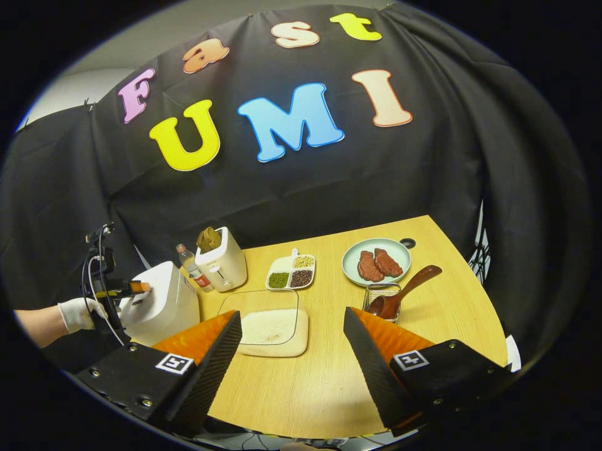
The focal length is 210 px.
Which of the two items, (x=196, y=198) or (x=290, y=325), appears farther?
(x=196, y=198)

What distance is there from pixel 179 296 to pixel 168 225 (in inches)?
22.50

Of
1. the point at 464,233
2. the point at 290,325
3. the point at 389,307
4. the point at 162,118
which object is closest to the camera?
the point at 389,307

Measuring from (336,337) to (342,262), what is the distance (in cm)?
25.4

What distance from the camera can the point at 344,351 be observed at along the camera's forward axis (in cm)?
34.9

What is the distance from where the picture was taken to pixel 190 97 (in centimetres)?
59.4

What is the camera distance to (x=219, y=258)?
55.9 centimetres

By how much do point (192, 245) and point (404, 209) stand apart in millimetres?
1037

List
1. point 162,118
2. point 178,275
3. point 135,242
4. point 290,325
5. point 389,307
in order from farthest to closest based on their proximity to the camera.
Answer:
point 135,242 > point 162,118 > point 178,275 > point 290,325 > point 389,307

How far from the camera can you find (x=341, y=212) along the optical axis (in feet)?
2.762

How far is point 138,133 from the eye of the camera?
0.628m

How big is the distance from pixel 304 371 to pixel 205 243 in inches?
20.43

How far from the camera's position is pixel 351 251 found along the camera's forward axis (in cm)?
62.6

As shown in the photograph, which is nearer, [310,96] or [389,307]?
[389,307]

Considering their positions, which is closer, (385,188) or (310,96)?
(310,96)

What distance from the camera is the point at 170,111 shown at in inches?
24.15

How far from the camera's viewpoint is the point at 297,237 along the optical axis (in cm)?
91.4

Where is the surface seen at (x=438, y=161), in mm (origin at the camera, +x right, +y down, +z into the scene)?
(569, -302, 654)

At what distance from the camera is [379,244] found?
0.623 m

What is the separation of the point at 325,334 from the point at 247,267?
0.437 meters

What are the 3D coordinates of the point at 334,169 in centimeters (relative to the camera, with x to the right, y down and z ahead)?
(13.2, -24.7, 75.5)

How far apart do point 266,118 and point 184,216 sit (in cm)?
62.5

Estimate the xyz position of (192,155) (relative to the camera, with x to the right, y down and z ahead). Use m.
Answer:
(-0.450, -0.341, 0.719)
